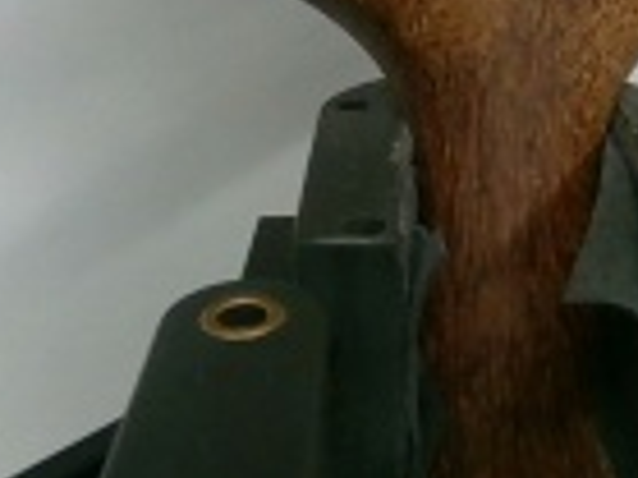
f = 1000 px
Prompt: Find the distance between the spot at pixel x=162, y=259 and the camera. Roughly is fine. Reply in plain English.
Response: From the viewpoint of this photo, the spot at pixel x=162, y=259 is 17 cm away.

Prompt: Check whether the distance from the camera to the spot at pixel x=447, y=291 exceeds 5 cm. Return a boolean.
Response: True

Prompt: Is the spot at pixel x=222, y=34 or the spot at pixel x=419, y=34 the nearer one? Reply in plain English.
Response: Between the spot at pixel x=222, y=34 and the spot at pixel x=419, y=34, the lens is nearest to the spot at pixel x=419, y=34.

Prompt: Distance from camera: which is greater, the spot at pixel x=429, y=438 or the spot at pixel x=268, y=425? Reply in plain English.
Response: From the camera's viewpoint, the farther of the spot at pixel x=429, y=438 and the spot at pixel x=268, y=425 is the spot at pixel x=429, y=438.

